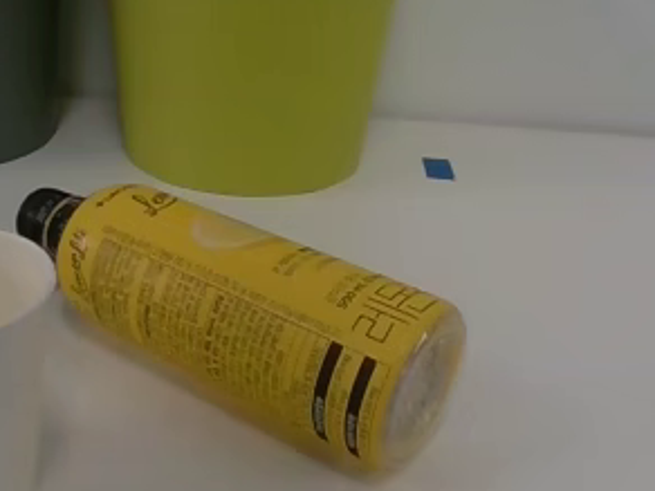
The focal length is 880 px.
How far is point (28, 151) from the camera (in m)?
0.567
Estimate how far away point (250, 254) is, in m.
0.327
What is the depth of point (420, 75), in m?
0.671
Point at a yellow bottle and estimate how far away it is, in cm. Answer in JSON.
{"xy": [344, 364], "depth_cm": 29.0}
